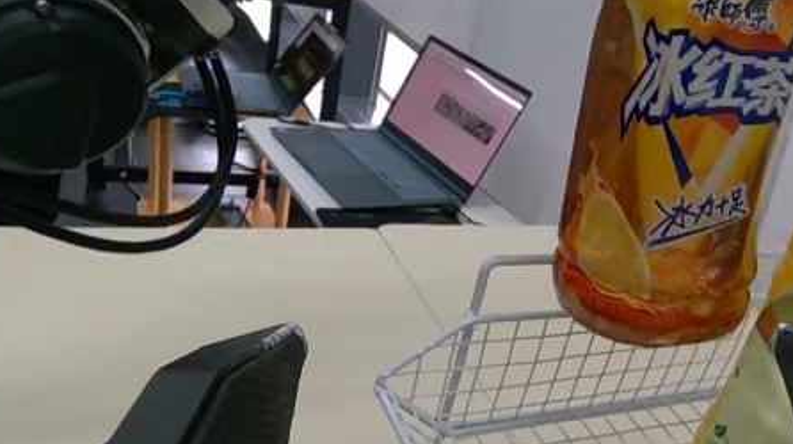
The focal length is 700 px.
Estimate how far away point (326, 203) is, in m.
1.058
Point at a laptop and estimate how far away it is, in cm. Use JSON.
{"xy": [454, 114], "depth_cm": 123.9}
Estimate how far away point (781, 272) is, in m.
0.255
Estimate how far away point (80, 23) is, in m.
0.207
